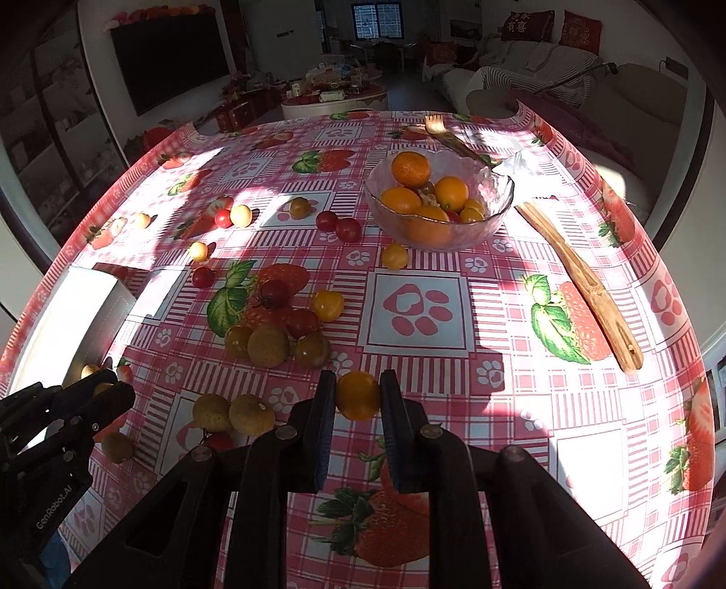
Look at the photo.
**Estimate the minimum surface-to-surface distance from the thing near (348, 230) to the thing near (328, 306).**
6.6 centimeters

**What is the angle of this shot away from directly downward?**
38 degrees

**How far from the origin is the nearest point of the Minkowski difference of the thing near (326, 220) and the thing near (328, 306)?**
8.3 centimeters

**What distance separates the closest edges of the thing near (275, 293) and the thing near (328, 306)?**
2.5 centimeters

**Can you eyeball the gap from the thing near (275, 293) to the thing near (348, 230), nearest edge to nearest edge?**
6.4 centimeters

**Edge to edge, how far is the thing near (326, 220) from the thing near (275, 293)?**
7.1 centimeters

